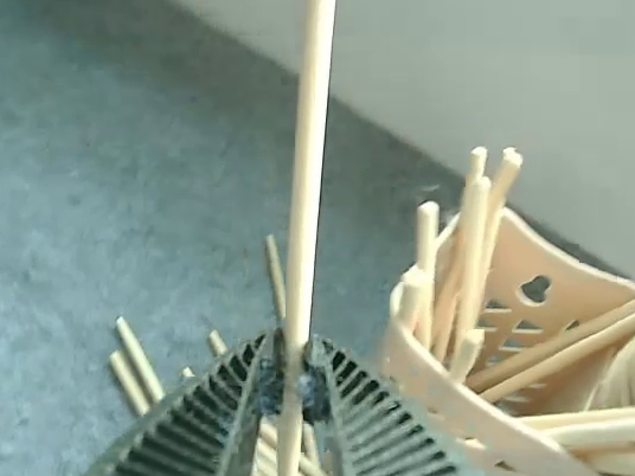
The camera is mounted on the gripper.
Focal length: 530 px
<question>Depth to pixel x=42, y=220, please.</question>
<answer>Pixel x=42, y=220 has a depth from the camera of 0.37 metres.</answer>
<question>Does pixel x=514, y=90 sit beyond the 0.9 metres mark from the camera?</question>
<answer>No.</answer>
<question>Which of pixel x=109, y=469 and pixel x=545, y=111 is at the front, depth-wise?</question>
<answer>Measured from the camera, the closer of pixel x=109, y=469 and pixel x=545, y=111 is pixel x=109, y=469.</answer>
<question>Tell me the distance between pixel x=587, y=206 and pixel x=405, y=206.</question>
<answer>Pixel x=587, y=206 and pixel x=405, y=206 sit about 0.14 metres from each other.</answer>
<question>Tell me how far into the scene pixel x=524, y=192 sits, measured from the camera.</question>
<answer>The distance from the camera to pixel x=524, y=192 comes out to 0.44 metres.</answer>
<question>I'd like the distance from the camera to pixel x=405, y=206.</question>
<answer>Measured from the camera, pixel x=405, y=206 is 0.43 metres away.</answer>
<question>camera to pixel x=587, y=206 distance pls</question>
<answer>Pixel x=587, y=206 sits 0.41 metres from the camera.</answer>
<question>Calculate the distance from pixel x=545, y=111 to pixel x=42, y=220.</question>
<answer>In the real scene, pixel x=545, y=111 and pixel x=42, y=220 are separated by 0.37 metres, point to point.</answer>
